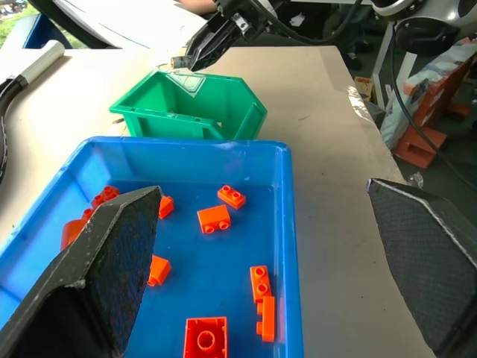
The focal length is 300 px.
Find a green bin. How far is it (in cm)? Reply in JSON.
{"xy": [171, 104], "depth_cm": 43.9}
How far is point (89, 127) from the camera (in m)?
0.44
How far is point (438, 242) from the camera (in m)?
0.06
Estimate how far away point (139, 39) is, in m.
0.87
